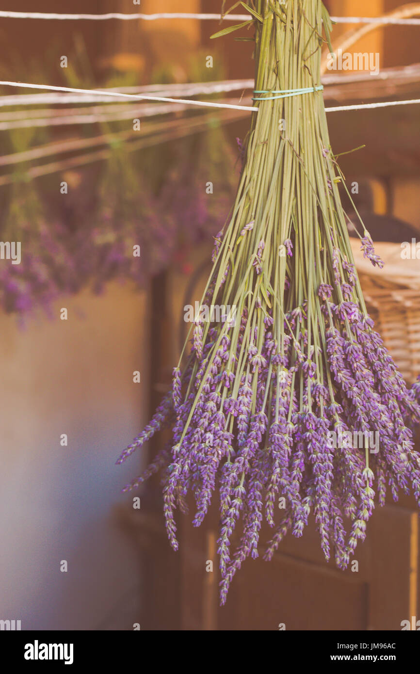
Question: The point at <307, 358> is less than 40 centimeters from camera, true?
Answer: no

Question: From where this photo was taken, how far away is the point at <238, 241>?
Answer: Close to 50.7 centimeters.

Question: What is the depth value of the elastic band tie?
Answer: 51.8 centimeters.

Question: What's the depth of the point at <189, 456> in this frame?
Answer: Around 49.2 centimeters.

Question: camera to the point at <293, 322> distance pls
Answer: Roughly 50.7 centimeters from the viewpoint.

